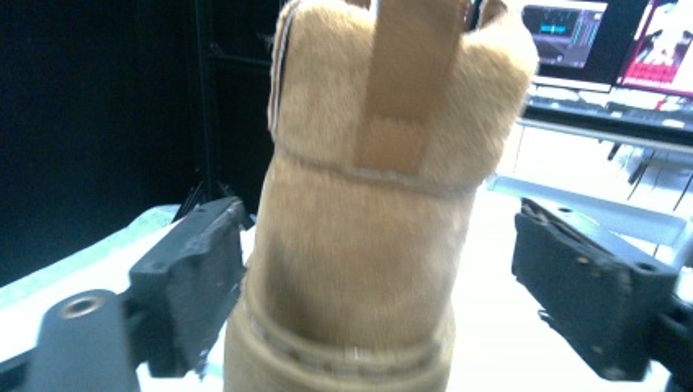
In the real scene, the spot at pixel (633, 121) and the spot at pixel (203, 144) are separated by 1.34 m, point to point.
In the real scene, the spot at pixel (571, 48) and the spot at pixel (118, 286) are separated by 1.55 m, point to point.
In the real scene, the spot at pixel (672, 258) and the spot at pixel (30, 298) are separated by 1.88 m, point to point.
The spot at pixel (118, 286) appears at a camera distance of 0.42 m.
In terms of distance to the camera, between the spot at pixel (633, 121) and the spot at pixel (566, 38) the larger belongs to the spot at pixel (566, 38).
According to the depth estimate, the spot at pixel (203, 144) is 1.38 m from the camera.
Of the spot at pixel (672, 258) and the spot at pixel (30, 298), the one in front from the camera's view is the spot at pixel (30, 298).
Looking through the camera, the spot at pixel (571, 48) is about 1.29 m away.
